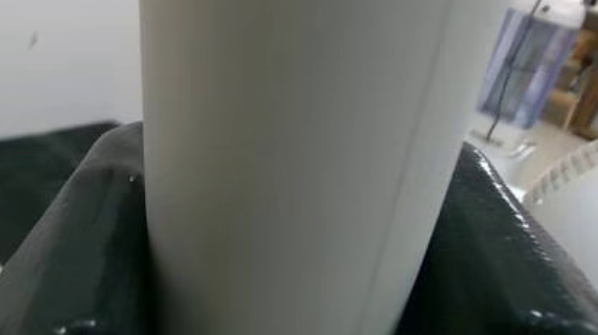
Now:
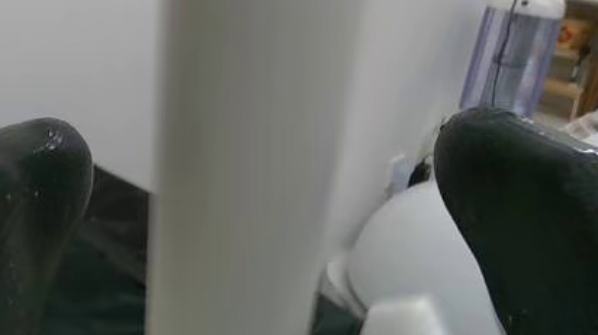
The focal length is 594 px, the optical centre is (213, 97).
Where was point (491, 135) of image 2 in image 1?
on the gripper
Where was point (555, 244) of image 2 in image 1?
on the gripper
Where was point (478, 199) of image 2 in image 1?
on the gripper
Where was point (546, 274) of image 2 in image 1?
on the gripper
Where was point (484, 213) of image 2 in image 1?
on the gripper
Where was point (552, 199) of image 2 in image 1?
on the gripper
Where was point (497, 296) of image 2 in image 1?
on the gripper
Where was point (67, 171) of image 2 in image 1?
on the gripper
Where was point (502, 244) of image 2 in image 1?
on the gripper
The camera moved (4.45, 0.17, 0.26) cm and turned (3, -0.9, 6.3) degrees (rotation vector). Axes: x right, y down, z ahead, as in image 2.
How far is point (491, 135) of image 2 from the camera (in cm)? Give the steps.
Match in image 1: it moves with the camera, so can't triangulate
Depth by eye ~ 8.7 cm
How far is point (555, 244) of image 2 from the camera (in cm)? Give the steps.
Match in image 1: it moves with the camera, so can't triangulate
Depth by eye ~ 7.0 cm
